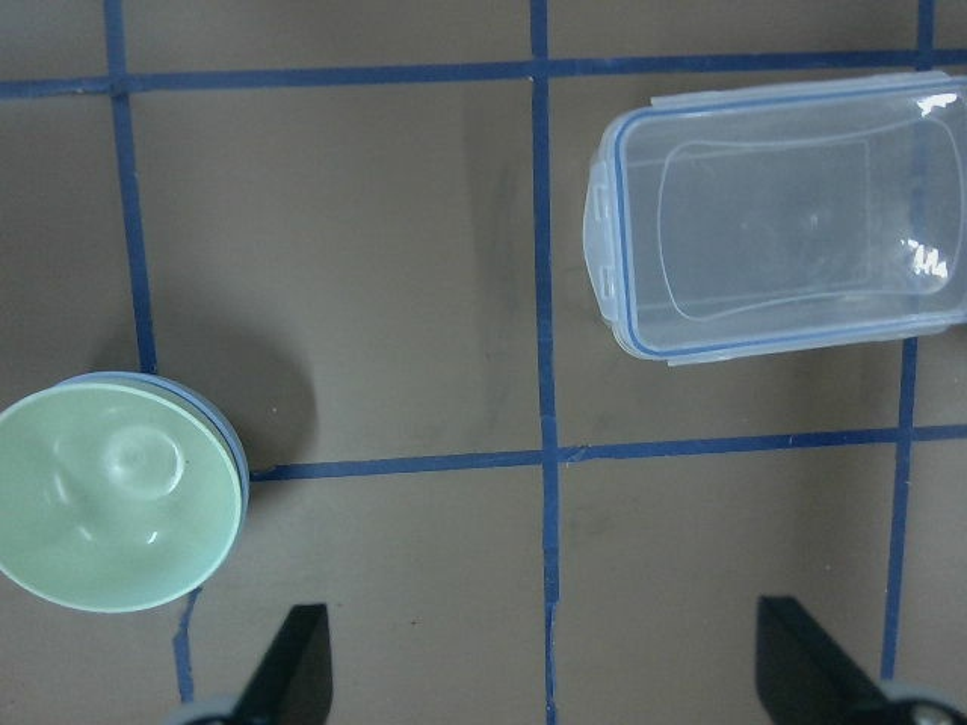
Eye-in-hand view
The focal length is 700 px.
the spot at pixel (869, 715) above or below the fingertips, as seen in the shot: below
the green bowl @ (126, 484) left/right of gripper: left
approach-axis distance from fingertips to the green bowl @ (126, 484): 26.4 cm
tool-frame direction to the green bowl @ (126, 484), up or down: down
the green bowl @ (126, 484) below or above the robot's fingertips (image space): above
